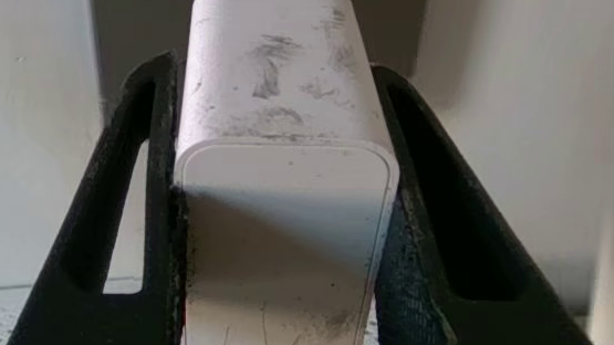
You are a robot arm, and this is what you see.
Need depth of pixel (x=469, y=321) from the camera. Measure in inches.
Somewhere near 3.1 inches.
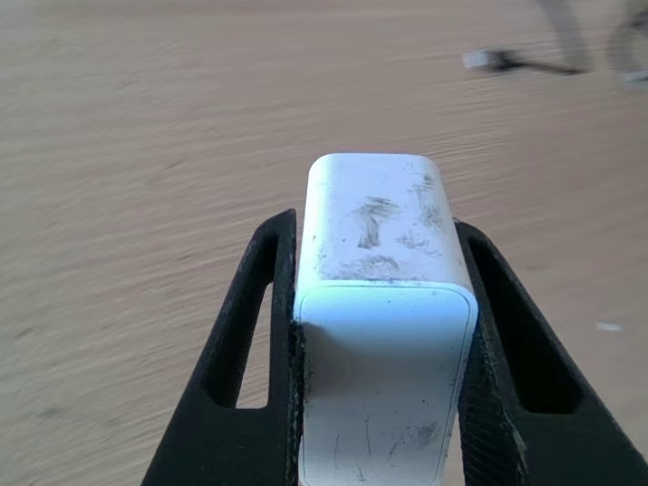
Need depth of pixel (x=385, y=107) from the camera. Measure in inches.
Somewhere near 14.8 inches.
